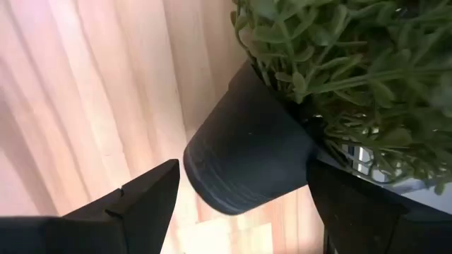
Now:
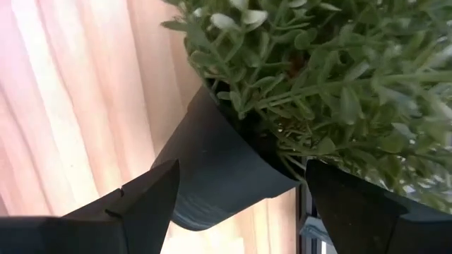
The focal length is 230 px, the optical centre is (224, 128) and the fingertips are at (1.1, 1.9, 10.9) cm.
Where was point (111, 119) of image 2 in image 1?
[144, 104]
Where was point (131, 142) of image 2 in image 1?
[164, 128]
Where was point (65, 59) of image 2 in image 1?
[98, 44]
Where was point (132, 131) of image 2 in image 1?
[165, 117]
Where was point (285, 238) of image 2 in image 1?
[313, 226]
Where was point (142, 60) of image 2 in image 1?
[174, 41]
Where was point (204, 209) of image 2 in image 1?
[245, 194]
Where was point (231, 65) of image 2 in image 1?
[295, 42]
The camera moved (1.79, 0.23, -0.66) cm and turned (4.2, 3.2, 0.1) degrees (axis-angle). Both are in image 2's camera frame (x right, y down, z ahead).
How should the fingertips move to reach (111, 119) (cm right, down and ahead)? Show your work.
Match in image 1: (144, 104)
Lens distortion: small
Without the rotation = (144, 104) rotated by (-4.2, -3.2, -0.1) degrees = (130, 121)
Disparity in x = 130 - 111 = 19 px
Pixels from centre = 130 - 224 = -94 px
Depth = (focal length * move right - pixels from centre * move ahead) / disparity = (230 * 1.79 - (-94) * (-0.66)) / 19 = (411.7 - 62.04) / 19 = 349.66 / 19 = 18.4 cm
Right of the camera = (x - centre x) * depth / focal length = (111 - 224) * 18.4 / 230 = -9.0 cm
Down from the camera = (y - centre y) * depth / focal length = (119 - 128) * 18.4 / 230 = -0.7 cm
Offset = (right, down, depth) - fingertips = (-9.0, -0.7, 18.4) - (1.1, 1.9, 10.9) = (-10.1, -2.6, 7.5) cm
Between the fingers? no
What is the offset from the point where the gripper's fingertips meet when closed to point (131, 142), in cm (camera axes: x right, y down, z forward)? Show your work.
Match in image 1: (164, 128)
Lens distortion: small
Without the rotation = (164, 128) rotated by (-4.2, -3.2, -0.1) degrees = (150, 145)
Disparity in x = 150 - 131 = 19 px
Pixels from centre = 150 - 224 = -74 px
Depth = (focal length * move right - pixels from centre * move ahead) / disparity = (230 * 1.79 - (-74) * (-0.66)) / 19 = (411.7 - 48.84) / 19 = 362.86 / 19 = 19.1 cm
Right of the camera = (x - centre x) * depth / focal length = (131 - 224) * 19.1 / 230 = -7.7 cm
Down from the camera = (y - centre y) * depth / focal length = (142 - 128) * 19.1 / 230 = 1.2 cm
Offset = (right, down, depth) - fingertips = (-7.7, 1.2, 19.1) - (1.1, 1.9, 10.9) = (-8.8, -0.7, 8.2) cm
Between the fingers? no
